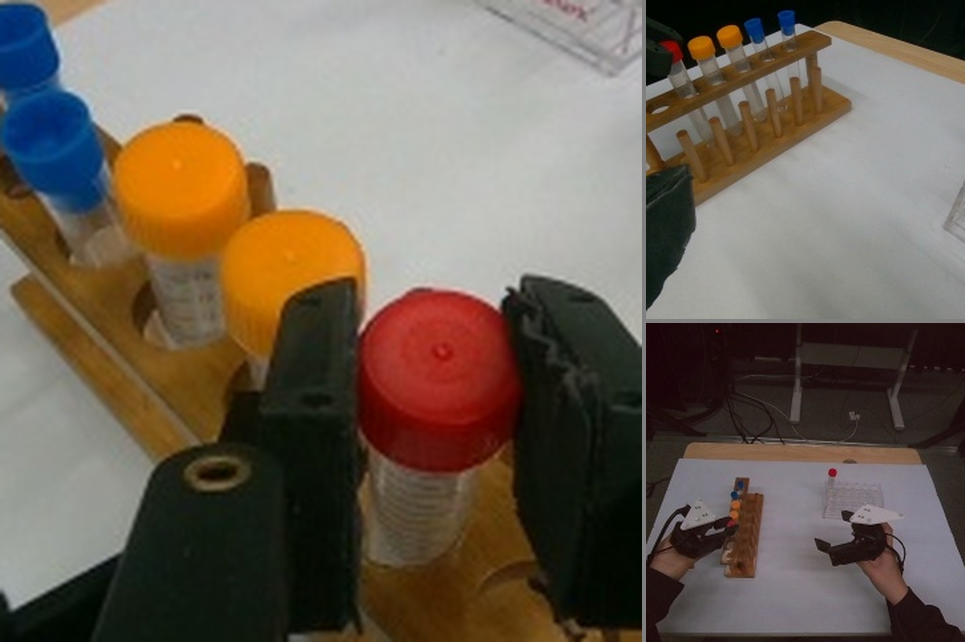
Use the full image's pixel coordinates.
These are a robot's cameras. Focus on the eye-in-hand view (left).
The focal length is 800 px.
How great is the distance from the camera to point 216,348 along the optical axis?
0.510 feet

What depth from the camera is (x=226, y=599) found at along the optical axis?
2.17 inches

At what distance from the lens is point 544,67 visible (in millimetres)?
330

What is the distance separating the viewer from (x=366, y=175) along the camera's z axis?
0.303m

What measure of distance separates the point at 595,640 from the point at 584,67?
10.53 inches

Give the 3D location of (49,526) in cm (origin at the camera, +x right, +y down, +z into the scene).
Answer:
(-7.7, 5.8, 23.1)

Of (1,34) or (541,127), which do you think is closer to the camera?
(1,34)

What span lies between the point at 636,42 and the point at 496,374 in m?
0.301

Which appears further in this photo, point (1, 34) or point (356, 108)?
point (356, 108)

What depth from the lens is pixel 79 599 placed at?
0.218 ft

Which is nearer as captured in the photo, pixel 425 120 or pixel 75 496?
pixel 75 496

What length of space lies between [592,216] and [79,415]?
18.5 cm

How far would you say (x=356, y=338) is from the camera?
87 mm

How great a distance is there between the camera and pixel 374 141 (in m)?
0.313

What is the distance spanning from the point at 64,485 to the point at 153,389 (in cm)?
10.3

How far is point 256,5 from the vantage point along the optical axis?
378mm

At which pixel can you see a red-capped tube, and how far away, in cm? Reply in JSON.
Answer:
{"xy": [437, 381], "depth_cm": 8.3}

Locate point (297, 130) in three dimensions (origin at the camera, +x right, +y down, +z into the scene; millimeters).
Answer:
(-9, -76, 322)
